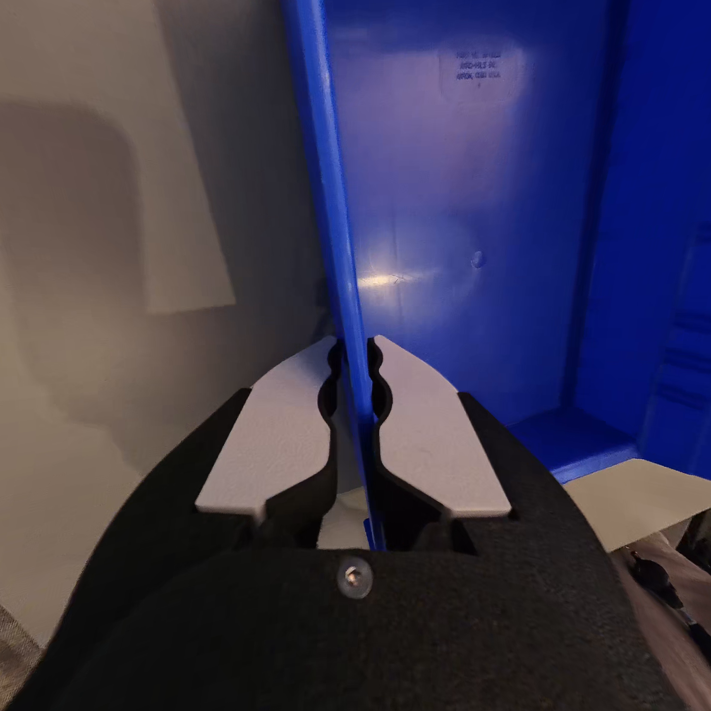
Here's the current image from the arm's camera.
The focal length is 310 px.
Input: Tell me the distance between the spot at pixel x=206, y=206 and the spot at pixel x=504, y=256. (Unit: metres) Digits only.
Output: 0.170
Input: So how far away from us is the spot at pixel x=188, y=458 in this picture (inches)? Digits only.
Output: 2.9
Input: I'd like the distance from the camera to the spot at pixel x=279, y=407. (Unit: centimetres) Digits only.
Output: 8.8
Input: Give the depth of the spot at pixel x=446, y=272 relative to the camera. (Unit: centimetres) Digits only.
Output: 18.9
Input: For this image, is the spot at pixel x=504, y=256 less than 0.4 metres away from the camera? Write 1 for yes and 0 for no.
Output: 1
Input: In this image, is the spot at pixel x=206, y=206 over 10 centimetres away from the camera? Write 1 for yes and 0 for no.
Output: 1
